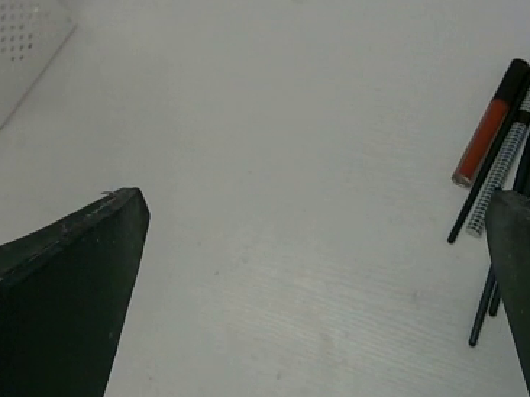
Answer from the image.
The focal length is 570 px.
How far must you still advance to be level with the red tube near <487, 126>? Roughly is fine. Tell me briefly. Answer: 166 mm.
How far should the end effector advance along its axis to be level with the white tray near <0, 44>? Roughly is fine. Answer in a sentence. Answer: The white tray near <0, 44> is 255 mm ahead.
is the red tube near <487, 126> left of the jaws Answer: No
Relative to the hand, does the white tray near <0, 44> fall on the left or right? Tell me briefly. Answer: Hmm, left.
